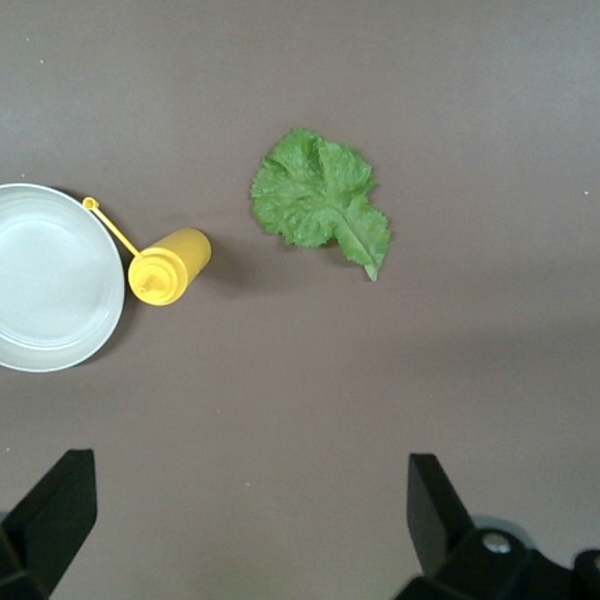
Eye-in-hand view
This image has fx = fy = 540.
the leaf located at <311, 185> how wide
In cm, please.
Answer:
About 14.1 cm.
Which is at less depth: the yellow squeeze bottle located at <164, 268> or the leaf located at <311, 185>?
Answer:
The yellow squeeze bottle is the nearer one.
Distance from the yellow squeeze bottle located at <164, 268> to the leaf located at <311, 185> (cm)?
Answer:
Straight line: 19.2 cm.
